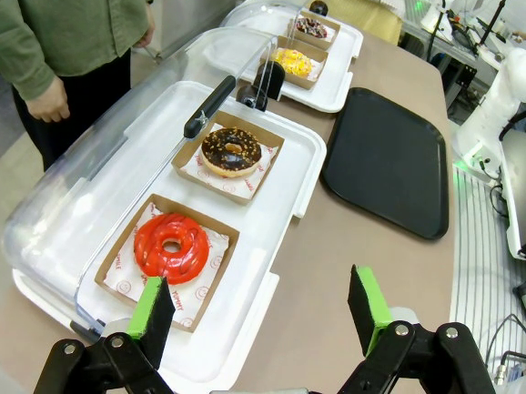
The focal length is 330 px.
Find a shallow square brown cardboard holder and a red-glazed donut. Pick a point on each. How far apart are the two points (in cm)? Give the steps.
Shallow square brown cardboard holder: pixel (166, 207), depth ≈ 44.1 cm
Red-glazed donut: pixel (181, 266), depth ≈ 38.4 cm
Gap across the image ≈ 7.3 cm
Depth gap = 44.1 - 38.4 = 5.7 cm
Straight-line distance = √(gap across the image² + depth gap²) = √(7.3² + 5.7²) = 9.3 cm
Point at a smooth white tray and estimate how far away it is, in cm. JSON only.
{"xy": [327, 97], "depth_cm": 66.9}
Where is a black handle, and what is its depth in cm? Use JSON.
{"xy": [211, 105], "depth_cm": 30.2}
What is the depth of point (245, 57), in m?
0.407
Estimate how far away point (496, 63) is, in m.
1.555
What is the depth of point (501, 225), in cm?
72.9
